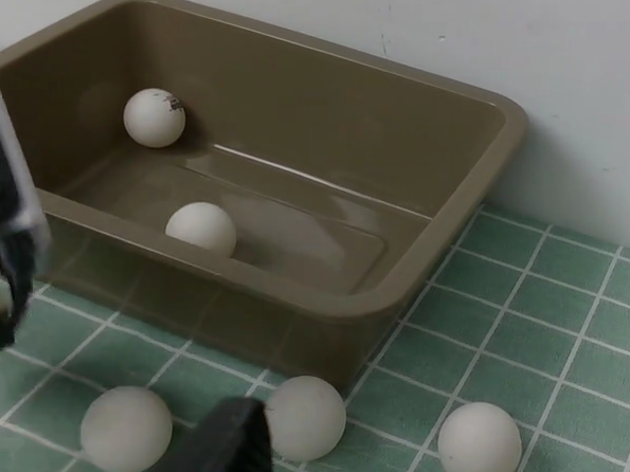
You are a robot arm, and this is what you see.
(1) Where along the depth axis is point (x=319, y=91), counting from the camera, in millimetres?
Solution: 631 mm
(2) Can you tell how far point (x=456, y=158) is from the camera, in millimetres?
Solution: 603 mm
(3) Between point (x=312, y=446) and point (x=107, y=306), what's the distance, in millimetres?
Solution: 165 mm
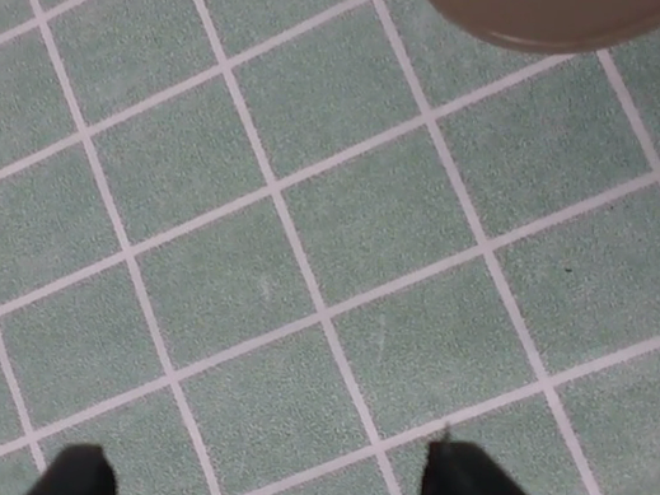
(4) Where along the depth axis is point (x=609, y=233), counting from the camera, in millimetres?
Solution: 308 mm
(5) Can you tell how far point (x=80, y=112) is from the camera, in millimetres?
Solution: 340 mm
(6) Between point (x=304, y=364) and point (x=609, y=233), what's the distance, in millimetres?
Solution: 89 mm
